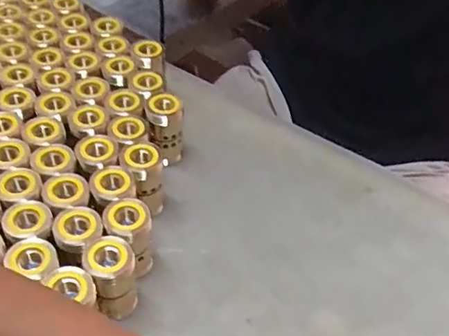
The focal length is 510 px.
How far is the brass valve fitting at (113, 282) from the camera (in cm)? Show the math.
Opposite edges: (100, 237), (130, 314)
True span: about 6.8 cm
Span in the image = sqrt((130 - 100)^2 + (314 - 237)^2) = 83 px
Distance = focal length * true span / span in the image = 510 * 6.8 / 83 = 41.8 cm
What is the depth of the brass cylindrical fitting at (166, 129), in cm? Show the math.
Opposite edges: (159, 92), (175, 162)
True span: about 7.5 cm
Span in the image = sqrt((175 - 159)^2 + (162 - 92)^2) = 72 px
Distance = focal length * true span / span in the image = 510 * 7.5 / 72 = 53.1 cm
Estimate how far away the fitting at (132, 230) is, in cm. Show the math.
Opposite edges: (106, 206), (151, 269)
True span: about 6.8 cm
Span in the image = sqrt((151 - 106)^2 + (269 - 206)^2) = 77 px
Distance = focal length * true span / span in the image = 510 * 6.8 / 77 = 45.0 cm
